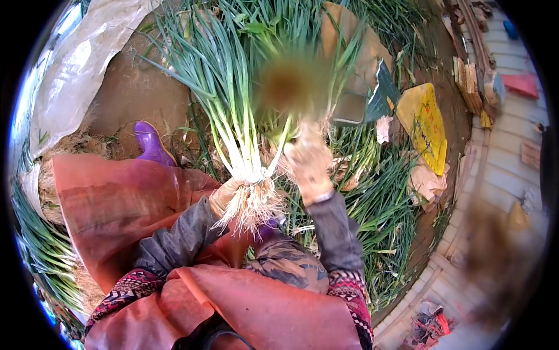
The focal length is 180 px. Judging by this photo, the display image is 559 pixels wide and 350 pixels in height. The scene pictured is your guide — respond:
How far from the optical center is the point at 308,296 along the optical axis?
0.192 meters

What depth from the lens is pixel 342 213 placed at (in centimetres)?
31.6

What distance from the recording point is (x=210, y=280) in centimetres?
21.8

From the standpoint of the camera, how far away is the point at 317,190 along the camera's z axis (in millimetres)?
333

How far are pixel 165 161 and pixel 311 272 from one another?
0.528 meters

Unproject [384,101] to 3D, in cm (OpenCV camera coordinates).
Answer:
(35.2, -23.8, 50.4)

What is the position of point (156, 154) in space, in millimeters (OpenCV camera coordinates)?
(-400, -52, 471)

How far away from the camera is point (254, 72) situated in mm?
479

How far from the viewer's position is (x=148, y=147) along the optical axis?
46.2 cm

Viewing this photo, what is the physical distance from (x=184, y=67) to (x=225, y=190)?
47.6 centimetres

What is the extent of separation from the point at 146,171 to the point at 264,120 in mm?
367

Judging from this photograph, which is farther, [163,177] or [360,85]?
[360,85]

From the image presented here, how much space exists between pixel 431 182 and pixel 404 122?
0.456m

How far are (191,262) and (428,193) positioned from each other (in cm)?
117.4

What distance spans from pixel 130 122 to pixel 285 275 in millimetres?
755

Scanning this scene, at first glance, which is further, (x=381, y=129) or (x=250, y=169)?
(x=381, y=129)

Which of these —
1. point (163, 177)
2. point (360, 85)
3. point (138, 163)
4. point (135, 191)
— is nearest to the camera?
point (135, 191)

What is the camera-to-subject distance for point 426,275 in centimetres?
140.9

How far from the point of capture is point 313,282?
0.786ft

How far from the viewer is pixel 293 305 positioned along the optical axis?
0.181m

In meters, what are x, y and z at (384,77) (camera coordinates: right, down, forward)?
(0.390, -0.351, 0.525)

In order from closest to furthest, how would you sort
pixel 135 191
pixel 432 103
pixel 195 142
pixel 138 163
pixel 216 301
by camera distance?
pixel 216 301
pixel 135 191
pixel 138 163
pixel 195 142
pixel 432 103
